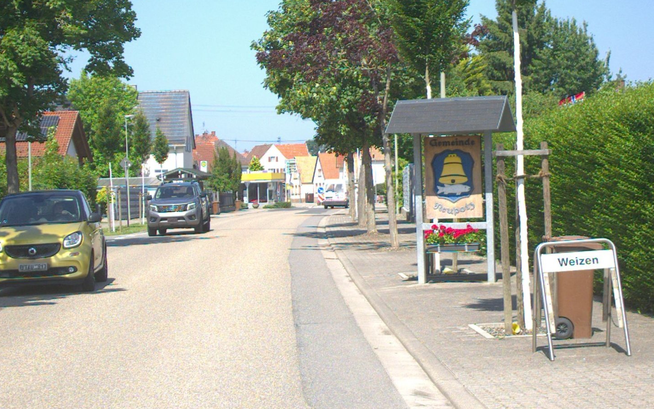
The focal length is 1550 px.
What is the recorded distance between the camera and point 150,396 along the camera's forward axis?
11.3 metres

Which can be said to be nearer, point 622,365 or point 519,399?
point 519,399

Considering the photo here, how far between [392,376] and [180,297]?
8889 millimetres

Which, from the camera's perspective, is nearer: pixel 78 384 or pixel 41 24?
pixel 78 384

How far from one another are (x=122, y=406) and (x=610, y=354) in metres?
4.47

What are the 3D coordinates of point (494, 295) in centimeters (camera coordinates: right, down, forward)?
(216, 116, 2005)

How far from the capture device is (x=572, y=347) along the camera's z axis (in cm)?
1371

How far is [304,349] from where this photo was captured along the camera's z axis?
1467cm

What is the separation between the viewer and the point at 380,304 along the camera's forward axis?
66.1ft

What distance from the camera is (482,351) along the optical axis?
14.0m

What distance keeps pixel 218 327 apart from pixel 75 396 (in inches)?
212

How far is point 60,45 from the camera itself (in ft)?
130

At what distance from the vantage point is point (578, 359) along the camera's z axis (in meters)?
12.9

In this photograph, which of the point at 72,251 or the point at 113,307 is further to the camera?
the point at 72,251

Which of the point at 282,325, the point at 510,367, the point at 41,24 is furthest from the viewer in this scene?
the point at 41,24

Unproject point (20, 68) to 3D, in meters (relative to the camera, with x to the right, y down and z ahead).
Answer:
(-7.55, -3.32, 38.03)

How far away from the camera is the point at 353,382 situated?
39.9ft

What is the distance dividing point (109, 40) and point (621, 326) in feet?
103

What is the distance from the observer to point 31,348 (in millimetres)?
14820

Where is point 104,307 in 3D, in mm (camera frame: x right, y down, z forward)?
(-2801, 1285, 19512)

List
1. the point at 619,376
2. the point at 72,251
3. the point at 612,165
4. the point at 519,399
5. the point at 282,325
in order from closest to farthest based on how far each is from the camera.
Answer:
the point at 519,399
the point at 619,376
the point at 282,325
the point at 612,165
the point at 72,251

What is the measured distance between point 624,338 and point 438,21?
11.7m

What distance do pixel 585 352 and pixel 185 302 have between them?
26.2 feet
